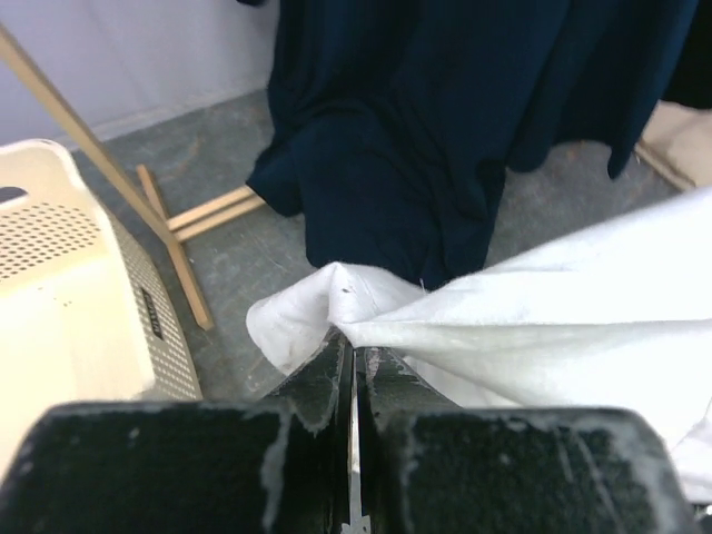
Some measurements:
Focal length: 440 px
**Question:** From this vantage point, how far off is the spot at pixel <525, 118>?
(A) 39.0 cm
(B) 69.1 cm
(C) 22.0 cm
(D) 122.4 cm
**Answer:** A

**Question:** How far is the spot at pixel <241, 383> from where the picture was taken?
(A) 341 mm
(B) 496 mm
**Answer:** B

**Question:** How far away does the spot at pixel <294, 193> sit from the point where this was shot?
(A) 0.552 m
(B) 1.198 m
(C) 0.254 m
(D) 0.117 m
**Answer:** A

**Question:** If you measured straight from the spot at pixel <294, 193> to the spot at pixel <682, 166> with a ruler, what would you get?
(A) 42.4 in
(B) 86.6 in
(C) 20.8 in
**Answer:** C

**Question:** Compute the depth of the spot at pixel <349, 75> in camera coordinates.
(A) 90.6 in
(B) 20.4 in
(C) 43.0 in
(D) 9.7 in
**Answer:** B

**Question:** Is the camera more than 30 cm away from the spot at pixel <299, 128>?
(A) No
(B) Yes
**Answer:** B

